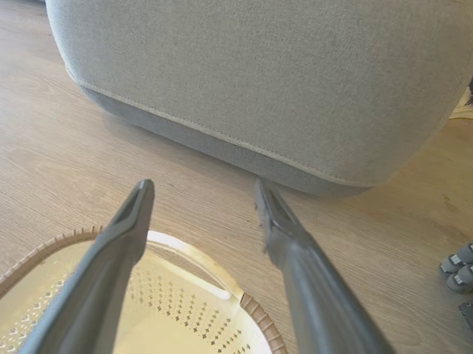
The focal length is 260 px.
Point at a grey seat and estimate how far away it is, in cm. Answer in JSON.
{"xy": [271, 68], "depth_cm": 28.7}
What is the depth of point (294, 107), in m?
0.303
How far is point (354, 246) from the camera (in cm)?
41.3
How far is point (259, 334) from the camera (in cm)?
19.2
